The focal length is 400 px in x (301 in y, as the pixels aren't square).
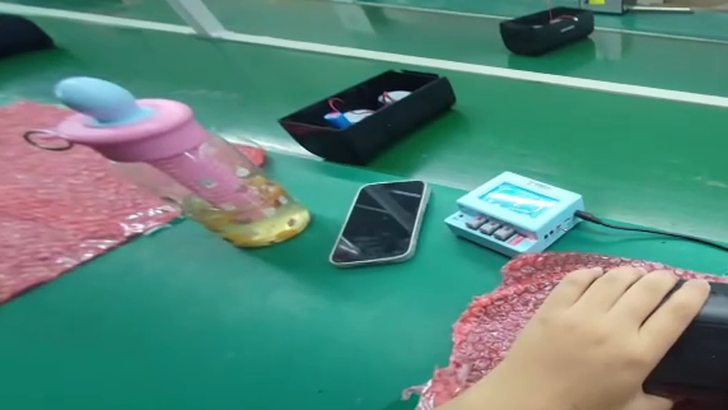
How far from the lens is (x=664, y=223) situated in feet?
1.186

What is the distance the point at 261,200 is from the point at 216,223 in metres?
0.049

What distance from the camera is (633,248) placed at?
342mm

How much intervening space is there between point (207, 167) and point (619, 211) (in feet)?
1.213

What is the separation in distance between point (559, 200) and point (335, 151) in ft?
1.158

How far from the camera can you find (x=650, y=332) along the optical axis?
16.1 centimetres

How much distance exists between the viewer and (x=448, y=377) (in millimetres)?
305

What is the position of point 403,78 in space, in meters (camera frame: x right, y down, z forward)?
(0.053, -0.252, 0.724)

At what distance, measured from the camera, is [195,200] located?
1.766 ft

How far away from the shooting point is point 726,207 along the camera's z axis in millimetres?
350

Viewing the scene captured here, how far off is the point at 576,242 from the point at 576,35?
0.785 metres

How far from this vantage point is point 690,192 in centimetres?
39.4

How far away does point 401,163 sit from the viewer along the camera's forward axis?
63.3 centimetres

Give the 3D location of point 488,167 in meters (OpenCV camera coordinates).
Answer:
(0.137, -0.072, 0.568)

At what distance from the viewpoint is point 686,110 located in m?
0.506

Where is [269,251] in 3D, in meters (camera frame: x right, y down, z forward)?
(-0.085, 0.064, 0.538)
